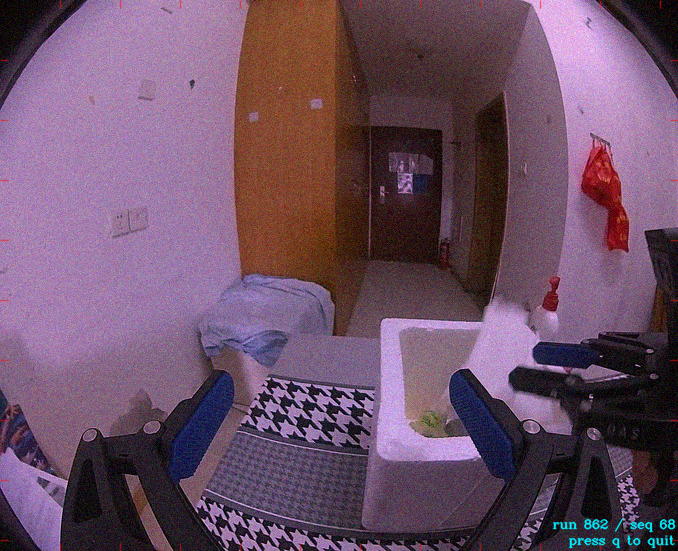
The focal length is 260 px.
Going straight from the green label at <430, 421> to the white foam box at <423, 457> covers 0.14 m.
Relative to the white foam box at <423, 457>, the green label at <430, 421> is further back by 0.12 m.
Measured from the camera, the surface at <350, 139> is 1.62 m away.
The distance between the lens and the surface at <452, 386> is 0.11 m.
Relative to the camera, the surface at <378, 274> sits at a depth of 3.28 m.
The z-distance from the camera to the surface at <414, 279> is 3.15 m.
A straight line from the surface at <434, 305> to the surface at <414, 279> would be 0.78 m long.
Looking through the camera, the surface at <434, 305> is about 2.44 m away.
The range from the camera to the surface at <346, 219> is 1.70 m.
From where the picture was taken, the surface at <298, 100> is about 1.09 m away.
